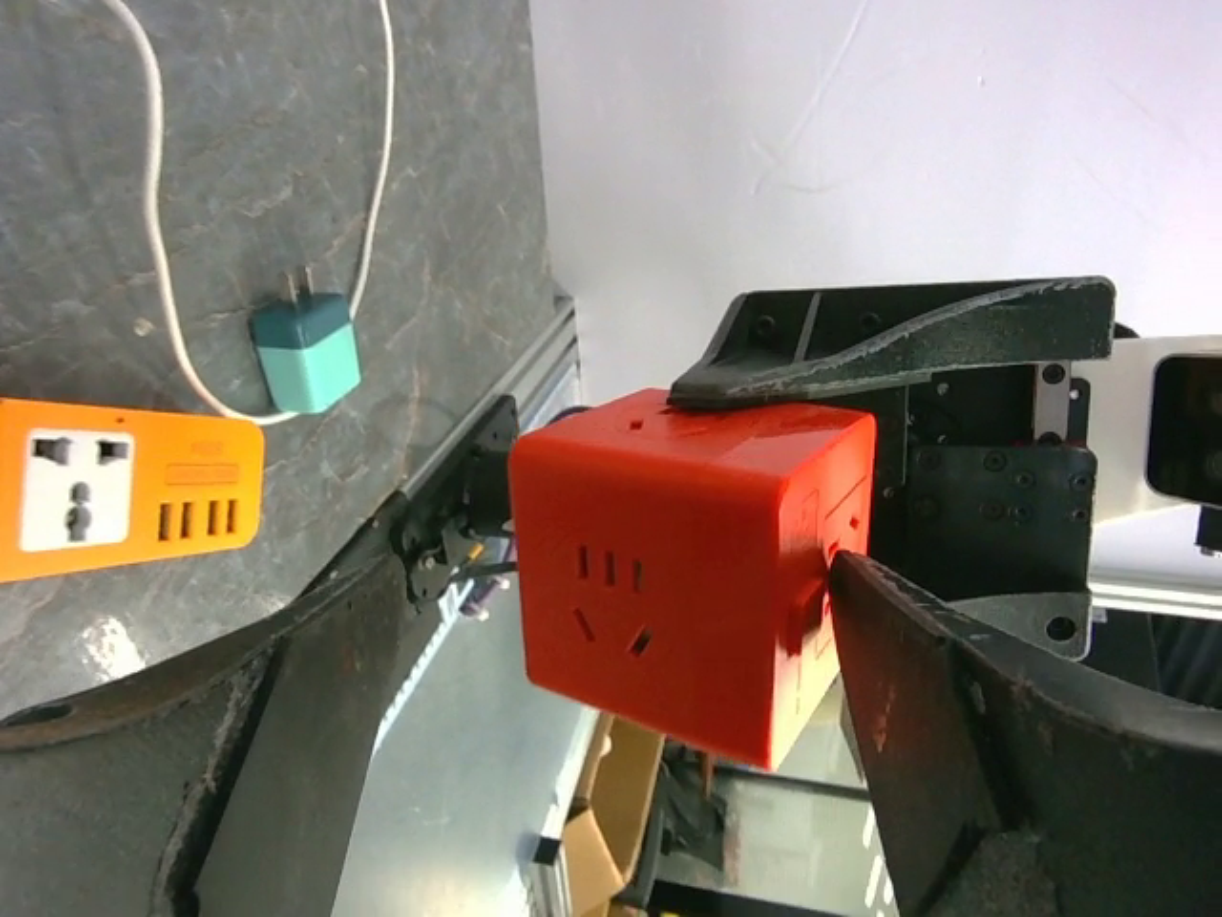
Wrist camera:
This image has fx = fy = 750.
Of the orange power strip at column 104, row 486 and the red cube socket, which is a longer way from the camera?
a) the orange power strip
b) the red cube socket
a)
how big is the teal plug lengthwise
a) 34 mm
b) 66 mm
b)
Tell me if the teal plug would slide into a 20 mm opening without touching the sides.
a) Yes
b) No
b)
